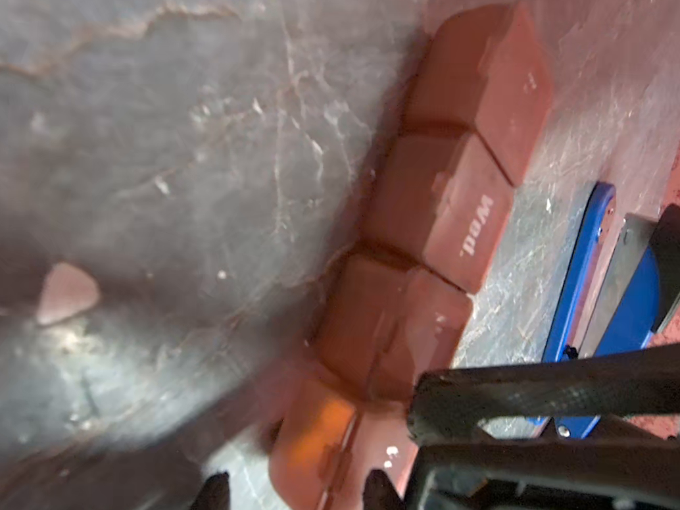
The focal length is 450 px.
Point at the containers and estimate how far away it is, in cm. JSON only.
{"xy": [456, 208], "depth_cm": 10.0}
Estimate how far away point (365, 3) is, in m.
0.093
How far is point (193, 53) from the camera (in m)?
0.070
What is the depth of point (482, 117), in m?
0.097
